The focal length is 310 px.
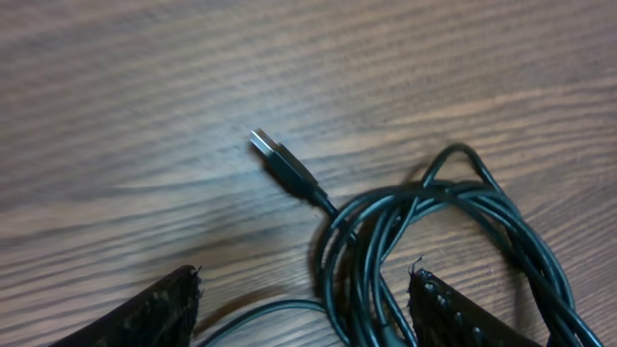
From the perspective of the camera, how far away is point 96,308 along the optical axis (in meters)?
0.136

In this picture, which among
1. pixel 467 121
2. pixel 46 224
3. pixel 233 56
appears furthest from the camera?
pixel 467 121

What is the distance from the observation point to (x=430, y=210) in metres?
0.171

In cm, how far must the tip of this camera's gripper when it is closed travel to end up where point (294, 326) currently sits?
6.9

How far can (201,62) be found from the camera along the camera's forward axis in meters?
0.163

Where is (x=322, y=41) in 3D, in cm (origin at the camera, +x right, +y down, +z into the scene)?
(0.7, -7.6, 17.9)

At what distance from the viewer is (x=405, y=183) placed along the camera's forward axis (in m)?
0.175

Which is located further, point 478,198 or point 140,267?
point 478,198

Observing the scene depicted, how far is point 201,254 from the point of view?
14.8 cm

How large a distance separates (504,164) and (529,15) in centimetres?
11.2

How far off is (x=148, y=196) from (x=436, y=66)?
0.177 m

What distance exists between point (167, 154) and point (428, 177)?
13.7cm

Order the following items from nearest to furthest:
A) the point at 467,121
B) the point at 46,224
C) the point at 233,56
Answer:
the point at 46,224, the point at 233,56, the point at 467,121

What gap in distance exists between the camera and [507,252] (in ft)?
0.593

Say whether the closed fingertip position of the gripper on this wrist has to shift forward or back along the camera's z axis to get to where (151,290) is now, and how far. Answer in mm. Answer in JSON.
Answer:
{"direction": "back", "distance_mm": 19}

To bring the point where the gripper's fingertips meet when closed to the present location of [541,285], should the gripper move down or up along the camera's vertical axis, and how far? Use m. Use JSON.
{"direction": "down", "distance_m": 0.027}

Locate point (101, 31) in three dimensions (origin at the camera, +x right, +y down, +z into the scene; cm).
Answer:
(-10.4, -7.2, 15.6)

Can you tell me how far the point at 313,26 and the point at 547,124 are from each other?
0.534 ft

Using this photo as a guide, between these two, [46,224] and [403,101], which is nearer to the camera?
[46,224]

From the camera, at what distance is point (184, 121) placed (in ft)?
0.513

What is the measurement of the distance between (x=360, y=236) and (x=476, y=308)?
0.317 ft

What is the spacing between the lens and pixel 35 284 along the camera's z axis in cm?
13.3

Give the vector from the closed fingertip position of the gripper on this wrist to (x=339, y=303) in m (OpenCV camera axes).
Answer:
(0.016, 0.031, 0.062)

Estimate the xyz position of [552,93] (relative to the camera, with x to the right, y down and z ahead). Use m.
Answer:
(0.163, -0.054, 0.207)

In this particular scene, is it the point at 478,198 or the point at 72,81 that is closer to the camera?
the point at 72,81

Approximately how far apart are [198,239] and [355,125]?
101 millimetres

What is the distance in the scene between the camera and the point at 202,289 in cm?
14.6
